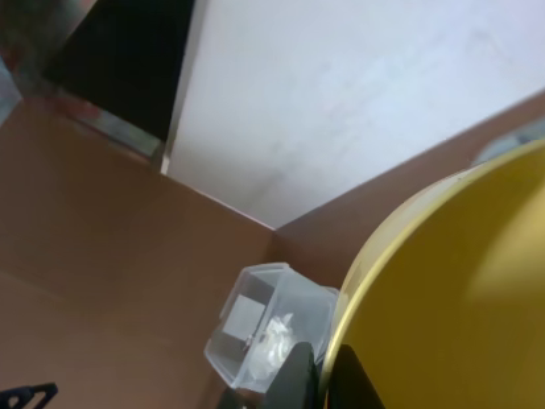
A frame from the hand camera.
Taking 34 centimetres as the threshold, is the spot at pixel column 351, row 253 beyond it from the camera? Yes
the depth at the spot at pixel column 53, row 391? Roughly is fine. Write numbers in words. Sixty-three centimetres
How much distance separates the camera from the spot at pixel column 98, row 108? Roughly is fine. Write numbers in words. One hundred twenty-three centimetres
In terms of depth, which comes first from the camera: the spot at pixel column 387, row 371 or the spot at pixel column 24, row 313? The spot at pixel column 387, row 371
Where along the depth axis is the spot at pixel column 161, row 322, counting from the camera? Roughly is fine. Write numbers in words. One hundred seventeen centimetres
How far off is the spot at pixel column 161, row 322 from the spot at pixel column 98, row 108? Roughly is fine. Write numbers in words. Sixty-one centimetres
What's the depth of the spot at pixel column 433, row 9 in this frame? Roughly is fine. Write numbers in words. Forty-two centimetres
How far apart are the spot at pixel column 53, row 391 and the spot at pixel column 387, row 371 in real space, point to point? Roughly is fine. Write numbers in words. Sixty-five centimetres
